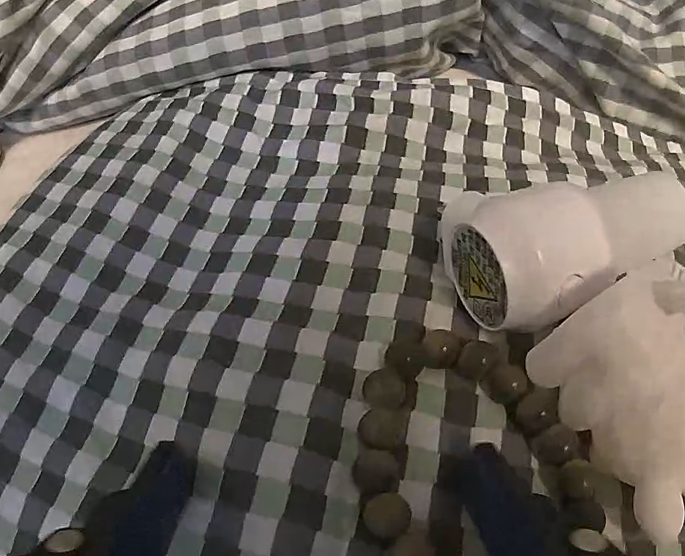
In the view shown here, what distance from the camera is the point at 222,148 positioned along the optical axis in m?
0.21

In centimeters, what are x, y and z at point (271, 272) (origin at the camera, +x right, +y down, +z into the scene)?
(-2.5, -0.2, 16.2)

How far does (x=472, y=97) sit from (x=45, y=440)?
0.23 m

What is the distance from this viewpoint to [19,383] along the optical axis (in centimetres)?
12.2

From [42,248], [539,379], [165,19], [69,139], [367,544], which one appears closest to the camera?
[367,544]

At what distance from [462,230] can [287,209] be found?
0.08 metres

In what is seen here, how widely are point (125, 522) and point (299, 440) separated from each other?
5.5 centimetres

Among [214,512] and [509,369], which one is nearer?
[214,512]

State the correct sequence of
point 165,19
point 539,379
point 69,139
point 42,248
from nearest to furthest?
point 539,379
point 42,248
point 165,19
point 69,139

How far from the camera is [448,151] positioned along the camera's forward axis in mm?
203

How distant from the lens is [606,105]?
8.59 inches

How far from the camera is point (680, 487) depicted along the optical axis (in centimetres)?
8.7

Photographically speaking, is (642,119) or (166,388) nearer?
(166,388)

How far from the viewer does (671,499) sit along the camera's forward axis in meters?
0.09

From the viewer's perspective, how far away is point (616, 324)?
0.10m

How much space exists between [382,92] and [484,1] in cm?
8.9

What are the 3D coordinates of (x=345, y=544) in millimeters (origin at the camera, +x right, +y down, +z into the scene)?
(1, 64, 98)

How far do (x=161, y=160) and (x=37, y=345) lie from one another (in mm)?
101

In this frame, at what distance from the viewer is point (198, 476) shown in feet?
0.36

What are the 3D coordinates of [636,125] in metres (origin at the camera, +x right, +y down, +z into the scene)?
(0.167, -0.092, 0.214)

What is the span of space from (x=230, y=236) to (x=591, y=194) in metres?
0.13

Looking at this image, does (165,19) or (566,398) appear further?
(165,19)

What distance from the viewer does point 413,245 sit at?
16.7 centimetres
